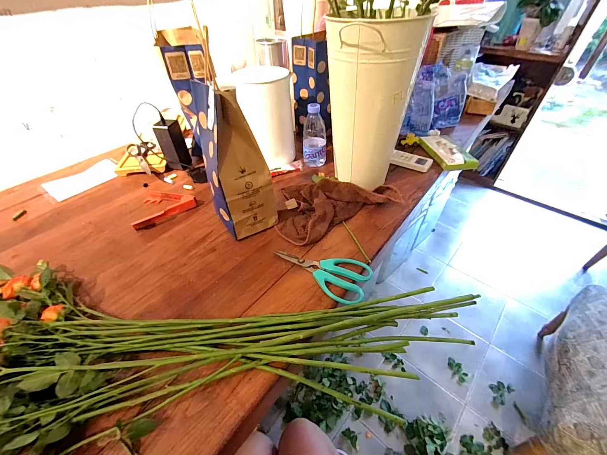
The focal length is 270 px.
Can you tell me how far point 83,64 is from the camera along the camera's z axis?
1.09 meters

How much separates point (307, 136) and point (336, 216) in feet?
0.86

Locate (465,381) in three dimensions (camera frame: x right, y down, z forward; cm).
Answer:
(61.9, 58.7, 102.6)

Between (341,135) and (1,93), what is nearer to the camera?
(341,135)

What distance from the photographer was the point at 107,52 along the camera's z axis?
3.694ft

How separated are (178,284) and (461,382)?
1.10 metres

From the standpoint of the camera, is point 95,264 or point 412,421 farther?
point 412,421

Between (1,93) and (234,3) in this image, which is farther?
(234,3)

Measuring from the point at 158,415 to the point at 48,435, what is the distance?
105 millimetres

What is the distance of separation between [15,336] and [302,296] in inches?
14.85

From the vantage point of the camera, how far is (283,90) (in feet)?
2.17

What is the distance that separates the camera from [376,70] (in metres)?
0.47

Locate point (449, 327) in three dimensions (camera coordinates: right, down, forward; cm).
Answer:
(63.1, 43.2, 116.3)

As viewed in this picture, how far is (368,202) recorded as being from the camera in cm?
60.8

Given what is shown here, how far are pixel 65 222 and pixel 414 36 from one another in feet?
2.64

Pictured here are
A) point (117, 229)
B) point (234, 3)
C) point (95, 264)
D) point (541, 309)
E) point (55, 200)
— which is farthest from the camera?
point (234, 3)

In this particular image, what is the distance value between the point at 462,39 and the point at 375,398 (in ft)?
4.52

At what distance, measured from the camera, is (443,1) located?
3.304ft

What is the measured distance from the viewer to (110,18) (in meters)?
1.10

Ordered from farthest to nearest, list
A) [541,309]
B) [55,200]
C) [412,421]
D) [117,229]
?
[541,309] > [412,421] > [55,200] > [117,229]

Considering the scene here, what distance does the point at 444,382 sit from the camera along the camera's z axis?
102.9cm

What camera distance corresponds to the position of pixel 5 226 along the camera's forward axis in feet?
1.93

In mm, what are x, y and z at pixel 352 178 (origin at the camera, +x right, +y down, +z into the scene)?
(117, -116, 639)
